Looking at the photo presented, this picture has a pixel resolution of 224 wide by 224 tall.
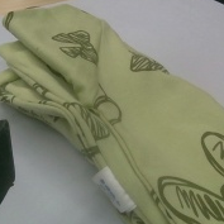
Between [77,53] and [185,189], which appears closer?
[185,189]

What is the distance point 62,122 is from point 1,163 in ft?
0.312

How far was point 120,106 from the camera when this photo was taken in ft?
0.619

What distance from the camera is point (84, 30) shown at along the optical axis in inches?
8.75

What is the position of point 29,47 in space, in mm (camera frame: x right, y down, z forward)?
(-58, -46, 194)

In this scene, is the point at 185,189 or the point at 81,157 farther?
the point at 81,157

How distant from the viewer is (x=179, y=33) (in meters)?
0.335

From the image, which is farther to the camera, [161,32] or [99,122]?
[161,32]

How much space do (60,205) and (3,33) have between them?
19.7 centimetres

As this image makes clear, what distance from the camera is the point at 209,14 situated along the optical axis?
1.279 ft

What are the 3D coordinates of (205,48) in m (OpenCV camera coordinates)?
(0.109, -0.073, 0.318)

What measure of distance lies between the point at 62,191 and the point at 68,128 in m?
0.039

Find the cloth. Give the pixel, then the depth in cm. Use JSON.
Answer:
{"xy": [148, 118], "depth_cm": 19.0}

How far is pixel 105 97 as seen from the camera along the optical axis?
180 millimetres

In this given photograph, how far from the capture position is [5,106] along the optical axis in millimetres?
210

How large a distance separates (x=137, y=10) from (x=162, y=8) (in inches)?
1.67

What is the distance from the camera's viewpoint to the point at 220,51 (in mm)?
319

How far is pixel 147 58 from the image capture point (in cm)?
21.9
